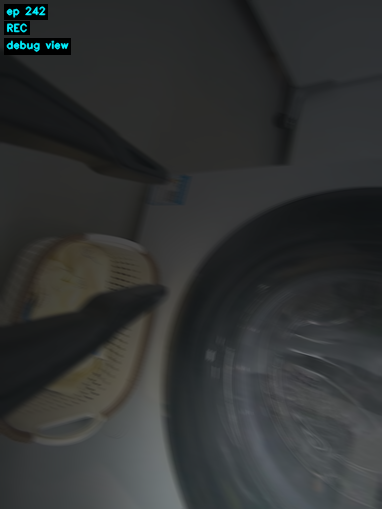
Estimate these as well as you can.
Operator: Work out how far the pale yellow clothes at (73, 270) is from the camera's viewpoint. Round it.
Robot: Around 45 cm
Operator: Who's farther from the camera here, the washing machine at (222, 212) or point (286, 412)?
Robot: The washing machine at (222, 212)
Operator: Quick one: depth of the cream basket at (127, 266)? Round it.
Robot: Around 49 cm
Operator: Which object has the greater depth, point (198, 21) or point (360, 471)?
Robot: Point (198, 21)
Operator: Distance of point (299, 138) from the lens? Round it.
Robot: Around 104 cm
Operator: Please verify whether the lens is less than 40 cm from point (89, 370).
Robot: No
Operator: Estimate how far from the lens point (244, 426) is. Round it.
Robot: Around 36 cm
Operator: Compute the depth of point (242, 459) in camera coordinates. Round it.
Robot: Around 33 cm
